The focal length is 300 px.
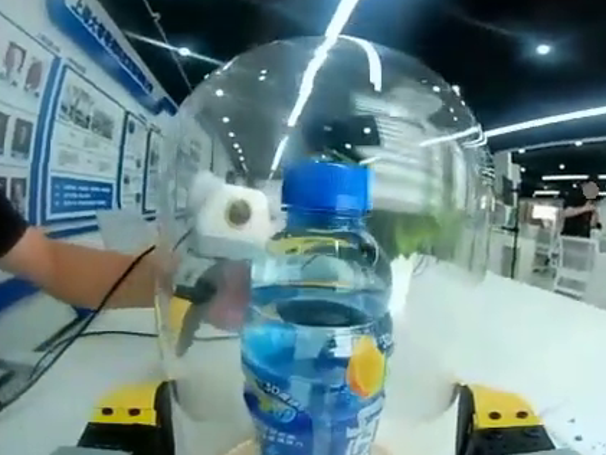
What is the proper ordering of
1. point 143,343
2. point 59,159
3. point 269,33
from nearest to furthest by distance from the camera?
point 143,343 → point 59,159 → point 269,33

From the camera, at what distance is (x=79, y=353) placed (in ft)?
1.002

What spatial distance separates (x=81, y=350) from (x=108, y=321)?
10.9 cm

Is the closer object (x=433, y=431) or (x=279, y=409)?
(x=279, y=409)

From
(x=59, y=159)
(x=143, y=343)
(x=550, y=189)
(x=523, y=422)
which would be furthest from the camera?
(x=550, y=189)

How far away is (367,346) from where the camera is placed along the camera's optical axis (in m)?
0.105

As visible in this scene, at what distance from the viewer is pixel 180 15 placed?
93.93 inches

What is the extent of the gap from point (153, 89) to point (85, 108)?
1624 mm

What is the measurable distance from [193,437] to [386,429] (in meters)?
0.181

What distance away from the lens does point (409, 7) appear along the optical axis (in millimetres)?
2097

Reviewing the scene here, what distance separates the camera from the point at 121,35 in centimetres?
207.3

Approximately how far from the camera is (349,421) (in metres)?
0.104

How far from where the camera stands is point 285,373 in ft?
0.339

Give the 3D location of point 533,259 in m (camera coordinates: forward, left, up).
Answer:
(3.354, -3.216, -0.418)

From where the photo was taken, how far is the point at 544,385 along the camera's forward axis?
271 millimetres

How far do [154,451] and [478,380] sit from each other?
399 millimetres

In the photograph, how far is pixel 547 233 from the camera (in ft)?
12.093

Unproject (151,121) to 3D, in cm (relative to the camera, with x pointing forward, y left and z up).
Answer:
(334.0, 190.9, 134.7)

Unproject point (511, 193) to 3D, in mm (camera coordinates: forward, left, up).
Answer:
(3178, -2624, 460)

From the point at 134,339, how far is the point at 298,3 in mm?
2910

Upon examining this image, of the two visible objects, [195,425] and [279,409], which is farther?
[195,425]

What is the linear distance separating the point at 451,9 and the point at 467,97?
159.9 centimetres
